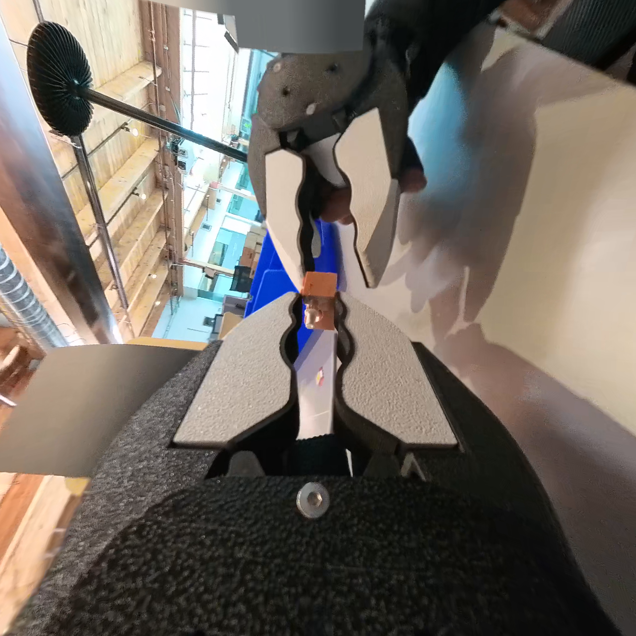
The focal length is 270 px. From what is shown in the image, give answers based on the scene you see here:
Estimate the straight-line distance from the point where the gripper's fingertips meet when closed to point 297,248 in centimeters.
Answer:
3.5

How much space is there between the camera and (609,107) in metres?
0.11

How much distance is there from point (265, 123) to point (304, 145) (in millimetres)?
26

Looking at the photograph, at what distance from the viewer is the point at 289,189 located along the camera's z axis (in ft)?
0.53

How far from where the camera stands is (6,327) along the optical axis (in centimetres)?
288.6

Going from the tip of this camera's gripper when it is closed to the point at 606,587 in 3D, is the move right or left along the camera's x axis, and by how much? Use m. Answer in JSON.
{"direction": "right", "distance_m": 0.090}

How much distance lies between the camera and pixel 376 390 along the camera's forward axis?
2.97 inches

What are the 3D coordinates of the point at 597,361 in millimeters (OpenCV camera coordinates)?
(102, 16, 97)

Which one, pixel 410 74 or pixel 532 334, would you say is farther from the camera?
pixel 410 74

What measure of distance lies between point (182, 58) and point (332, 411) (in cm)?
646.6

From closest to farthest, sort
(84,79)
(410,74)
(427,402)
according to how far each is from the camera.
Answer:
(427,402)
(410,74)
(84,79)

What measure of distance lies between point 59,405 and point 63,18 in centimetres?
465.8

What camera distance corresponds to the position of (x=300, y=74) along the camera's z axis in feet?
0.51

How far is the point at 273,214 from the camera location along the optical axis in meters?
0.16

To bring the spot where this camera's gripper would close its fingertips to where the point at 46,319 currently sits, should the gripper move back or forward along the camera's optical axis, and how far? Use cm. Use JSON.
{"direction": "forward", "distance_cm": 247.9}

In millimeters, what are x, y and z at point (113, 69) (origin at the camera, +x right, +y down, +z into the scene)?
(-2968, -3603, 3872)

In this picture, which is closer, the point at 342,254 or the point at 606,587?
the point at 606,587

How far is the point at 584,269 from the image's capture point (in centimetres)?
10.8

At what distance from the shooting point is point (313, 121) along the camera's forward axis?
156mm

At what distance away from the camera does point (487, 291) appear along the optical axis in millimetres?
147

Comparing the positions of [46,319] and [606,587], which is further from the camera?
[46,319]

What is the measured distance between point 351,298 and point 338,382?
51mm

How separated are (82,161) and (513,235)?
15.067ft

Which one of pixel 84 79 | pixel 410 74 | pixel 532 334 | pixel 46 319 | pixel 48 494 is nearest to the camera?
pixel 532 334

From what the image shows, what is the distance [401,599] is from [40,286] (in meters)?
4.02

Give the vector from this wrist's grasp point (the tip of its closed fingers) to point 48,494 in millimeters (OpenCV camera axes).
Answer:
(-4223, 2781, 4039)

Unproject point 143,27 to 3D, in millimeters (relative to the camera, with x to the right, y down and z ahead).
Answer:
(-2720, -4523, 4161)
